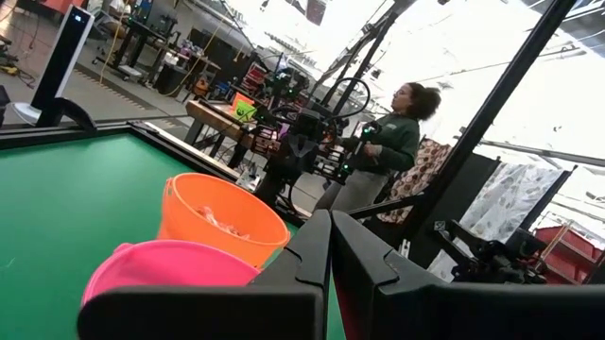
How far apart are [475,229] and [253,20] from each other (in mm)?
3957

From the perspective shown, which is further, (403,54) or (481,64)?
(403,54)

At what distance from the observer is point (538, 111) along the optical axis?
345.8 cm

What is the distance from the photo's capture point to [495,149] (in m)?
3.84

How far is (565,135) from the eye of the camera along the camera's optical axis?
3.43 m

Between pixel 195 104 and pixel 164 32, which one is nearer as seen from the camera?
pixel 195 104

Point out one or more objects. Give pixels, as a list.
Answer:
- person (379, 155)

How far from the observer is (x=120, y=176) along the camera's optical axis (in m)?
0.53

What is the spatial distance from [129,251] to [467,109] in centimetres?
465.1

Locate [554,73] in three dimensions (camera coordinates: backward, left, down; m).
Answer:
(-3.058, -2.525, -1.007)

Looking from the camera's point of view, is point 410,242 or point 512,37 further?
point 512,37

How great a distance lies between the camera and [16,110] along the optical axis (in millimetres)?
2399

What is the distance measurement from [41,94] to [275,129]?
9.757 ft

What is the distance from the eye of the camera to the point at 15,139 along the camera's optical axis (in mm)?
438

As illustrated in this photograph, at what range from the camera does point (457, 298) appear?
0.04m

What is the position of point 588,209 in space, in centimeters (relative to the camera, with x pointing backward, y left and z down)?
(-318.9, -299.0, 38.4)

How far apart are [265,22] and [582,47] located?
11.920 ft

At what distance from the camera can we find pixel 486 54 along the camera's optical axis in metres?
3.48
